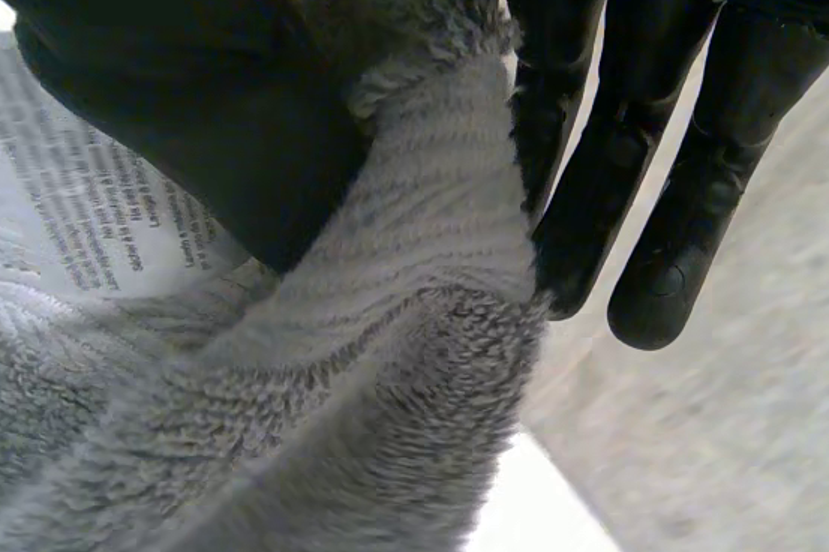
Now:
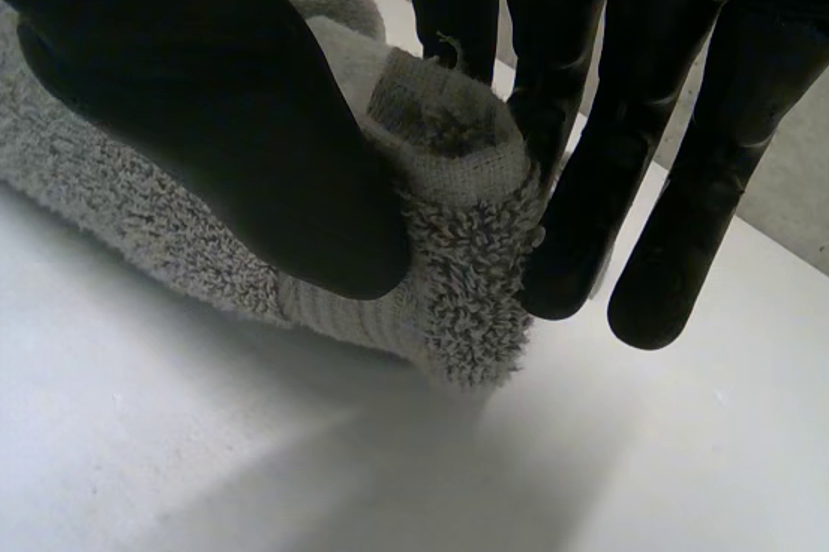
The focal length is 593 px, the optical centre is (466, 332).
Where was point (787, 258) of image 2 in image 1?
out of view
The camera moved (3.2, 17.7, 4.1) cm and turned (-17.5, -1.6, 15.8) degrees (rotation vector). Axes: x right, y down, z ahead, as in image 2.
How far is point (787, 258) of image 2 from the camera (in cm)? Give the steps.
Match in image 1: out of view, so can't triangulate
Depth by eye ≈ 54.1 cm
